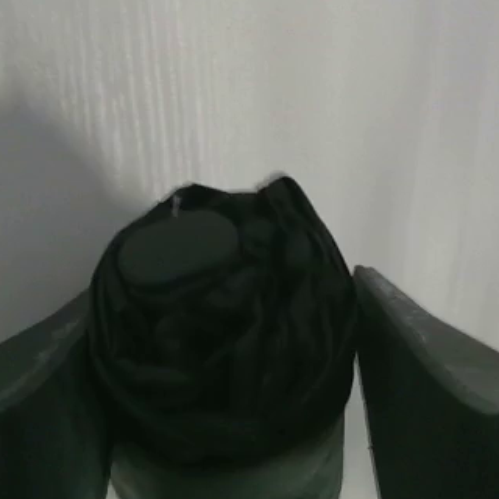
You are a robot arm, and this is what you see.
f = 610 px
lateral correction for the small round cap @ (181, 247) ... left
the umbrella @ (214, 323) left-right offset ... 0.5 centimeters left
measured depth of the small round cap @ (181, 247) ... 11.6 centimeters
